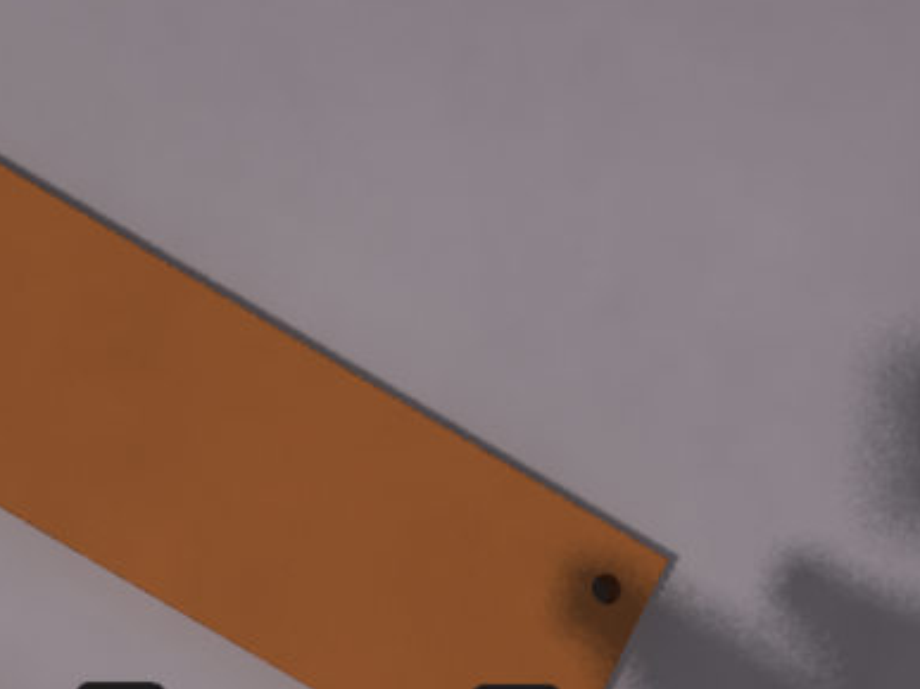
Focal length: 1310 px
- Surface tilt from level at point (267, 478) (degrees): 0°
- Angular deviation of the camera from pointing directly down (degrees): 19°
